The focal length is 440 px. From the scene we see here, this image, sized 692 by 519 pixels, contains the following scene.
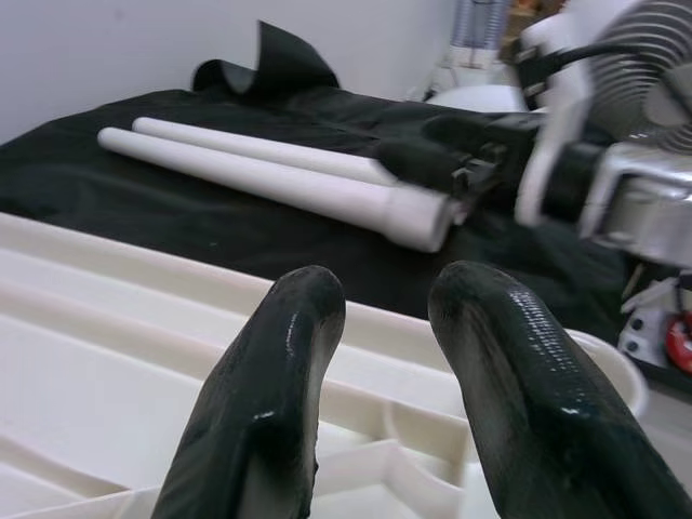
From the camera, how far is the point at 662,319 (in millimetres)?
272

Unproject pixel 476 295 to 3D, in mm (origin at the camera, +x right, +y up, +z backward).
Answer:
(22, -6, -77)

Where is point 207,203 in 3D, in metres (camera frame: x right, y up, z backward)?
(-0.125, 0.049, -0.383)

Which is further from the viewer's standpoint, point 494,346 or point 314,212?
point 314,212

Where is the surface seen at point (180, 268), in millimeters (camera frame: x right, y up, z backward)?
(-93, -5, -240)

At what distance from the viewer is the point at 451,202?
29.3cm

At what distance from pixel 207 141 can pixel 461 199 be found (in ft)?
0.861

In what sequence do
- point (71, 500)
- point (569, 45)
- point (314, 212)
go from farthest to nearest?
point (314, 212) > point (569, 45) > point (71, 500)

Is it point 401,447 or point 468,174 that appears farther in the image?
point 468,174

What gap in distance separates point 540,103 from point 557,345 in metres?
0.237

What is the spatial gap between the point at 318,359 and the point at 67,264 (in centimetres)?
25.3

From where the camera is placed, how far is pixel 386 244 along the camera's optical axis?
0.339 m

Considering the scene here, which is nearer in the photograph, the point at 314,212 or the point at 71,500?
the point at 71,500

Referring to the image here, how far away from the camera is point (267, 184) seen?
38.0 cm

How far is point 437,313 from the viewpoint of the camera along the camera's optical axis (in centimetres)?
9.7

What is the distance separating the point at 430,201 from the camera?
0.973 ft

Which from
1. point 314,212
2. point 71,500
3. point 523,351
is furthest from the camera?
point 314,212

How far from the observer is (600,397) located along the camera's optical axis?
2.25 inches

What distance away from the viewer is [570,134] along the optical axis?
24.8 centimetres

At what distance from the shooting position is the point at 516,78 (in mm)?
265

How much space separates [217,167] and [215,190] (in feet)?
0.071

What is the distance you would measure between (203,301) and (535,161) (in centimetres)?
20.6

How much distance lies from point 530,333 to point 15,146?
522 millimetres
